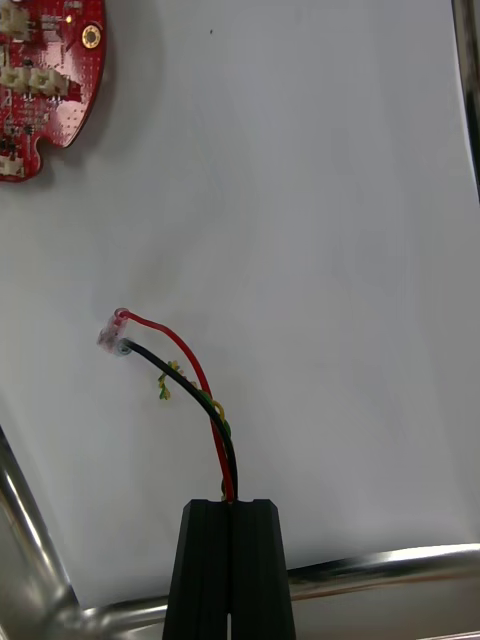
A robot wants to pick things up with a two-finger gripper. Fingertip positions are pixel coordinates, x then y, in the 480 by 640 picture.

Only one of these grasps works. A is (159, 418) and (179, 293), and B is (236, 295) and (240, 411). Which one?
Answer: A

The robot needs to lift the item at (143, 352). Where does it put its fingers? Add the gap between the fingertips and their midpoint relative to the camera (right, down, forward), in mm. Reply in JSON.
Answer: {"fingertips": [[143, 297], [185, 416]], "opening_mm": 51, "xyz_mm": [-26, 15, 153]}

